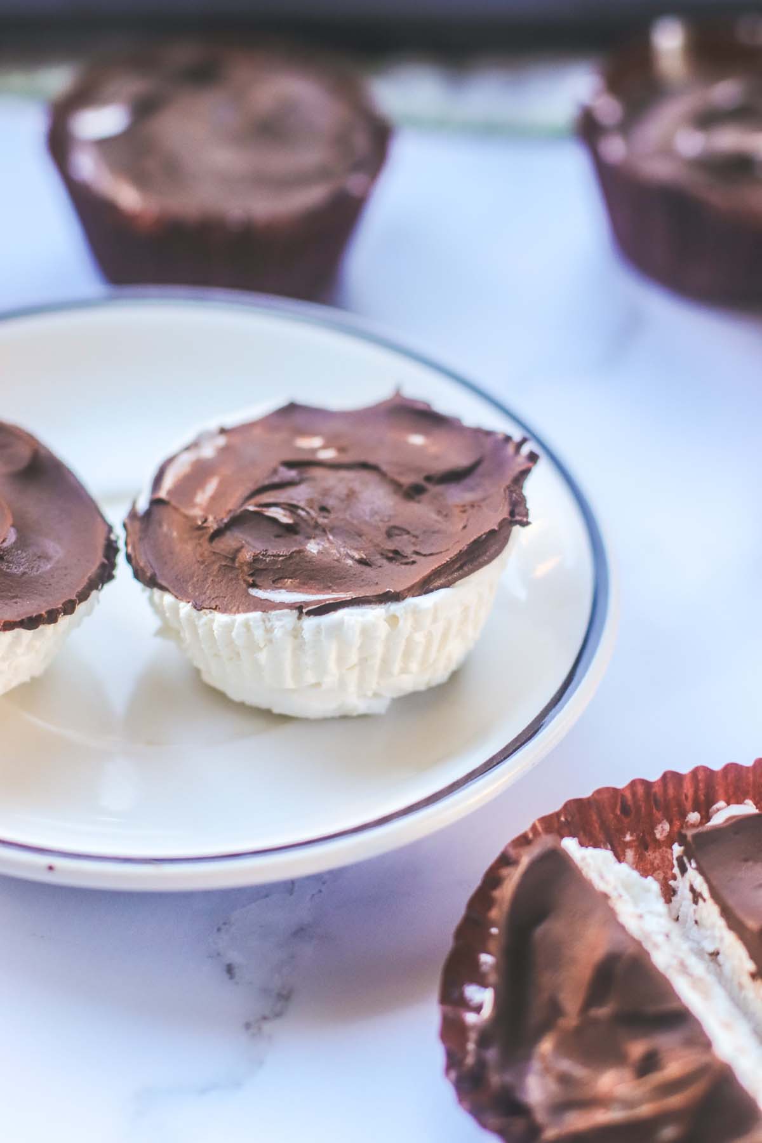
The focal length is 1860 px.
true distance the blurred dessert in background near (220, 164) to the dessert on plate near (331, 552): 14.8 centimeters
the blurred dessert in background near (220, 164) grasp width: 7.4 centimeters
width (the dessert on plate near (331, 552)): 6.3 centimeters
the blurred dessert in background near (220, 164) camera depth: 41.6 centimeters
